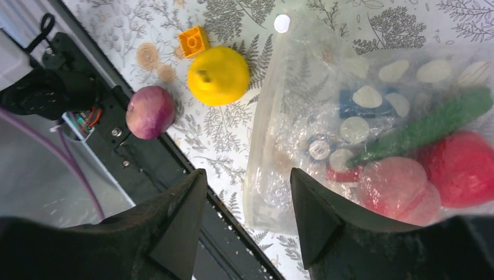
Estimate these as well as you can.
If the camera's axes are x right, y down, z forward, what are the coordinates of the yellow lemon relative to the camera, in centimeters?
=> -3.4, -8.1, 28.0
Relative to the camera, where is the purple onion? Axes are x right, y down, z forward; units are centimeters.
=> -12.9, -3.1, 32.7
